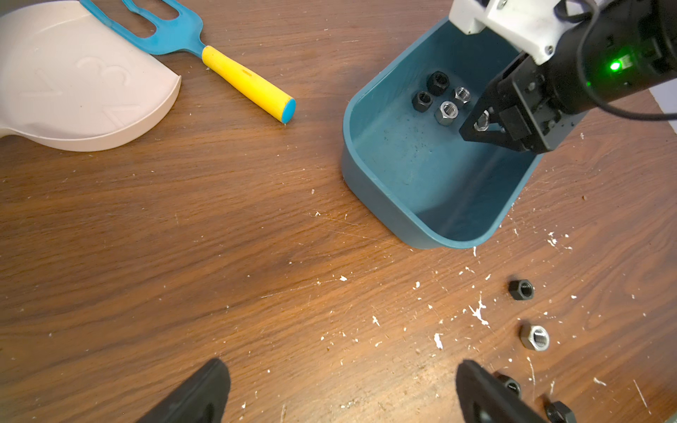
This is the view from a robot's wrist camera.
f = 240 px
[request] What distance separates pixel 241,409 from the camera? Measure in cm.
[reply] 19.4
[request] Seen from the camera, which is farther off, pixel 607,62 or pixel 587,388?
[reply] pixel 587,388
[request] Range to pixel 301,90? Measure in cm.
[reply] 27.7
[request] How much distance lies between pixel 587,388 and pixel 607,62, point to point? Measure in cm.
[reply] 31.1
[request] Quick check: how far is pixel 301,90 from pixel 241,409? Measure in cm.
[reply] 30.3
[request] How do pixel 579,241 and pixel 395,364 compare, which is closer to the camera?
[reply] pixel 395,364
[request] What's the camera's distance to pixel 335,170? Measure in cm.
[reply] 26.1
